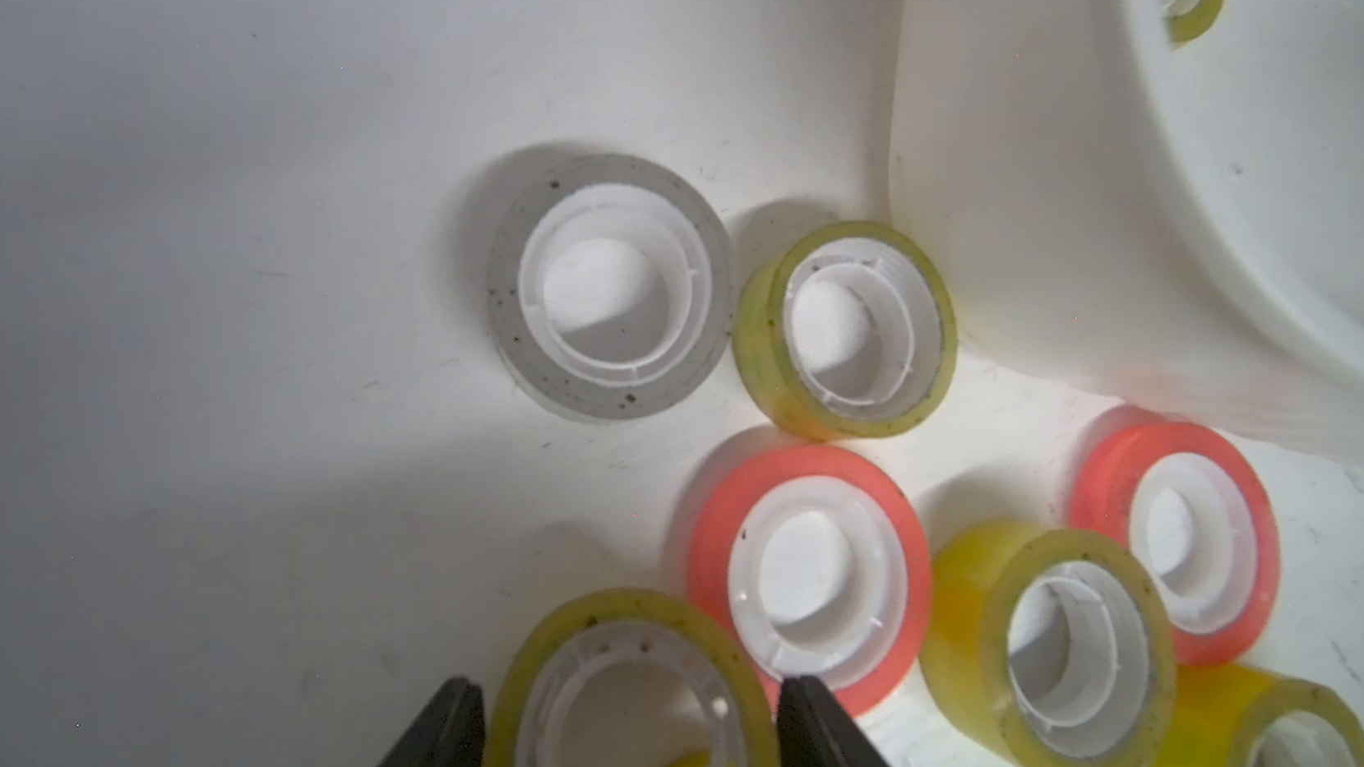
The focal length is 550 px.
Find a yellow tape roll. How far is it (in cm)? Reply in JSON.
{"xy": [1051, 675], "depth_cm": 13.1}
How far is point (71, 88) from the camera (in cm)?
10.3
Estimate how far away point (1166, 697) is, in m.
0.116
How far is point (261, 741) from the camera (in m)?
0.097
